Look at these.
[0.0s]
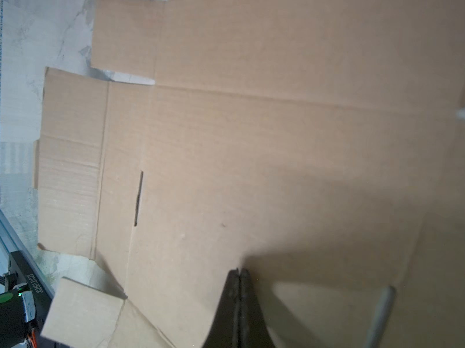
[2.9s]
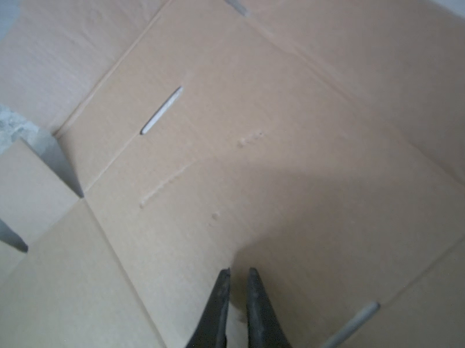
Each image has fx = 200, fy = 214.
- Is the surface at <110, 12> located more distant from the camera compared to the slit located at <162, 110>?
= Yes.
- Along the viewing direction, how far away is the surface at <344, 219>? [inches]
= 3.5
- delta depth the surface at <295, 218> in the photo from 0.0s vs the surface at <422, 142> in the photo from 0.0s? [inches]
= 0.9
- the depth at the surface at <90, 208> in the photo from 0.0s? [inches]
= 7.0
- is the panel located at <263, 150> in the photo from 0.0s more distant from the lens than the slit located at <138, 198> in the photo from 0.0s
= No.
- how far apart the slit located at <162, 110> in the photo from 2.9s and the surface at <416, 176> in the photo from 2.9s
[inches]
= 5.5
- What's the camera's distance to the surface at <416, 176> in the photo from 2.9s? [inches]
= 3.3
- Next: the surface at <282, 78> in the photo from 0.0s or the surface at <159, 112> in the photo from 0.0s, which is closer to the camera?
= surface at <282, 78> in the photo from 0.0s
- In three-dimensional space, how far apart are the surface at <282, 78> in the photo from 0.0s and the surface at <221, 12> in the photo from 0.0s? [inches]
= 2.0
